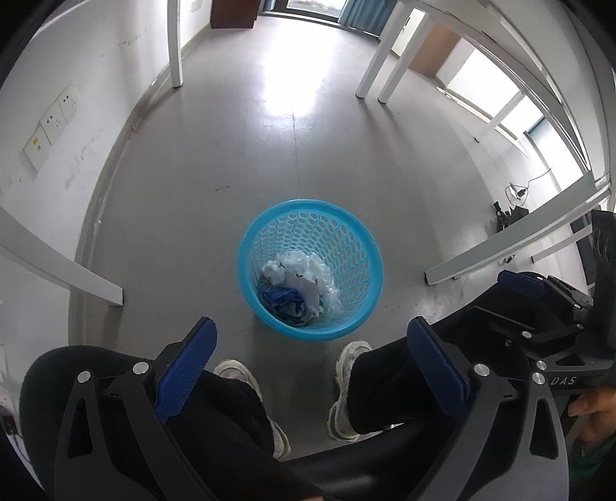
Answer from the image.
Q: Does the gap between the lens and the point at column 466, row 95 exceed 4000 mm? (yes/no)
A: no
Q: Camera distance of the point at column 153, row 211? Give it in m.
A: 0.607 m
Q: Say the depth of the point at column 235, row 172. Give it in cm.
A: 72.7 cm
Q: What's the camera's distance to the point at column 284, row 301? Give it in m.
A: 0.536 m
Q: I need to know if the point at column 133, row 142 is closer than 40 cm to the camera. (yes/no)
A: no
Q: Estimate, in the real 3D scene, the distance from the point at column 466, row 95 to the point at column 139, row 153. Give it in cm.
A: 291.0 cm
